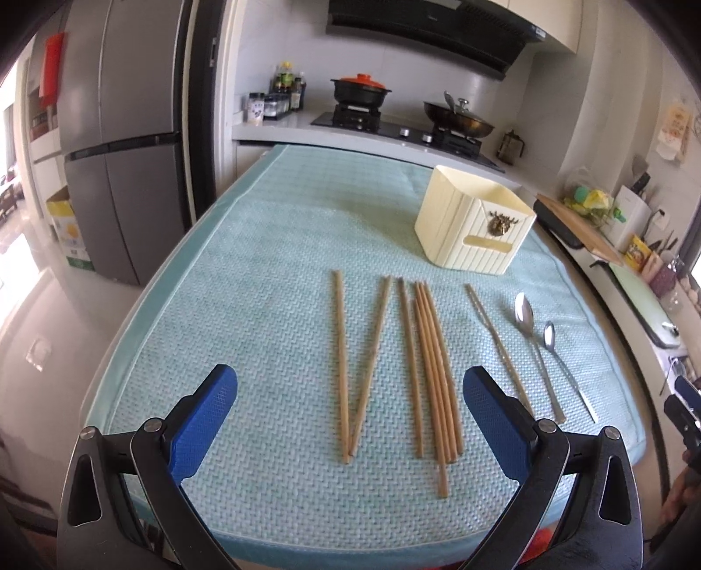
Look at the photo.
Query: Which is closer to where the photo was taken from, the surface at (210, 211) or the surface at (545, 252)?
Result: The surface at (210, 211)
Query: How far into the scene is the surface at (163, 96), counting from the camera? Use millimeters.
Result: 548mm
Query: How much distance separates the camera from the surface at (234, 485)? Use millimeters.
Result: 153mm
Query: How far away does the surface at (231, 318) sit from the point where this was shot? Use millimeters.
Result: 270mm
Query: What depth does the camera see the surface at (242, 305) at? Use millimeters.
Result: 287mm
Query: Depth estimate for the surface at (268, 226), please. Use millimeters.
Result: 406mm
